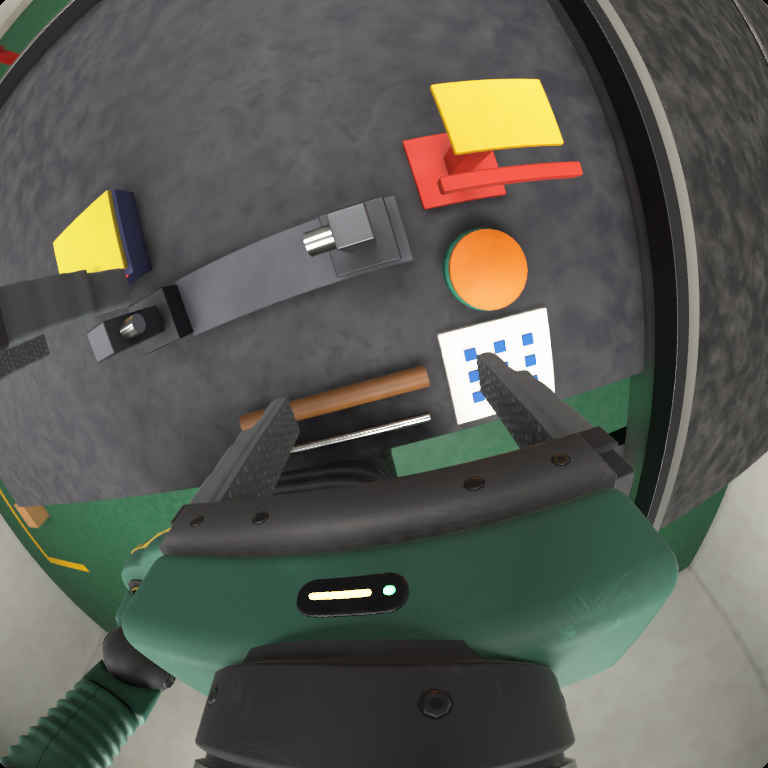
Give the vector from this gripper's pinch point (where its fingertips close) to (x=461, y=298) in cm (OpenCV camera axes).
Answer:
(9.0, -10.6, 17.6)

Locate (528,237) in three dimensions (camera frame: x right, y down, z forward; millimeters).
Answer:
(181, -183, 351)

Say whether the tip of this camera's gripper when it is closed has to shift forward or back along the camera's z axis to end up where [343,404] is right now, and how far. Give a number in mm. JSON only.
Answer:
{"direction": "forward", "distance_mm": 217}

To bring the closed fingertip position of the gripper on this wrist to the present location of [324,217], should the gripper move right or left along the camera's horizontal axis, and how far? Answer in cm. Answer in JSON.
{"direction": "left", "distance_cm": 6.1}

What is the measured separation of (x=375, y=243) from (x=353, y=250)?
0.070 feet

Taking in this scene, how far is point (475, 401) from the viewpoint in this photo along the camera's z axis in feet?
1.376

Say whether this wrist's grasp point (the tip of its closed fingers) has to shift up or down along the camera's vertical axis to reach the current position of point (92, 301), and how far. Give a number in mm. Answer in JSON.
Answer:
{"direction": "up", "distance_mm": 49}

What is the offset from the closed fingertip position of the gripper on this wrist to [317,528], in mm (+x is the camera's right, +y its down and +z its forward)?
(-14, 24, -122)

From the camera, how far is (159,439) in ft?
1.500

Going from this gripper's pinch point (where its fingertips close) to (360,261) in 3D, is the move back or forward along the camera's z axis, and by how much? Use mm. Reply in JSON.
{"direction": "forward", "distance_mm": 131}

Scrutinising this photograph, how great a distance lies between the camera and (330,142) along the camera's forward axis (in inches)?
12.18

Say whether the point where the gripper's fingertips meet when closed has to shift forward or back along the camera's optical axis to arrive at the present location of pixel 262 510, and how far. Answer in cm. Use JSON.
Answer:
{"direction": "back", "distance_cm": 11.3}

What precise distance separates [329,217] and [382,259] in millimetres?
110

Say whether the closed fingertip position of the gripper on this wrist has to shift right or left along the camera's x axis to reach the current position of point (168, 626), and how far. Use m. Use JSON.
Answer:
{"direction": "left", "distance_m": 0.041}

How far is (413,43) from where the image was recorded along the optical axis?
25.1cm

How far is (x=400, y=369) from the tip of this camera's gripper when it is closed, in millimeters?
231

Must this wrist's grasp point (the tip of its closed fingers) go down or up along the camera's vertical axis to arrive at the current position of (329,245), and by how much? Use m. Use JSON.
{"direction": "up", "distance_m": 0.117}

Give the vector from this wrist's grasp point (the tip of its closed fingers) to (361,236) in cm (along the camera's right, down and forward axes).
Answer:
(-1.6, -11.3, 3.3)

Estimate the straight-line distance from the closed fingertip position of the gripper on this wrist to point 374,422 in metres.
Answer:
0.261
